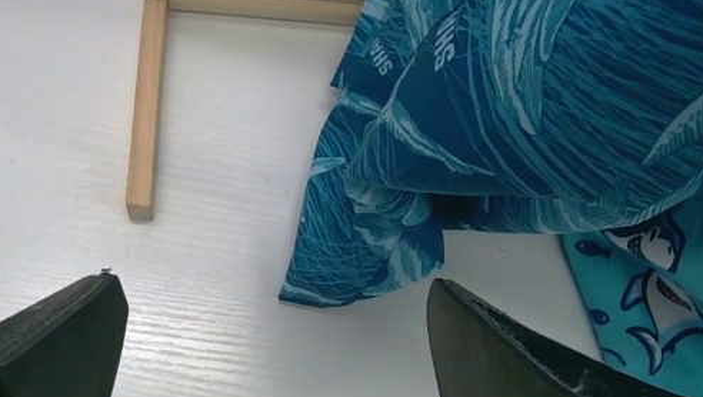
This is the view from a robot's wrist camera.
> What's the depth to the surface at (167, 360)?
29.4 centimeters from the camera.
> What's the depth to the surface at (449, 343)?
12.8 centimeters from the camera.
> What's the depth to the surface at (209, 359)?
30.0 centimeters from the camera.
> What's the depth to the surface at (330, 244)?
29.4 centimeters from the camera.
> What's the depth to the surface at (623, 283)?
35.3 centimeters from the camera.
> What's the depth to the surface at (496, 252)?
36.6 centimeters from the camera.
